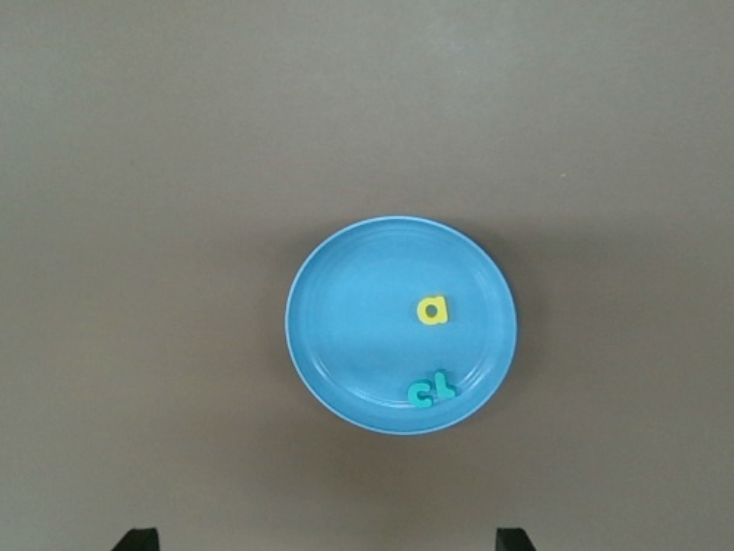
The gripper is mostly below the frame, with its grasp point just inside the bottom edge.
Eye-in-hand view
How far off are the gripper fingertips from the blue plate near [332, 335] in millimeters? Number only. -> 355
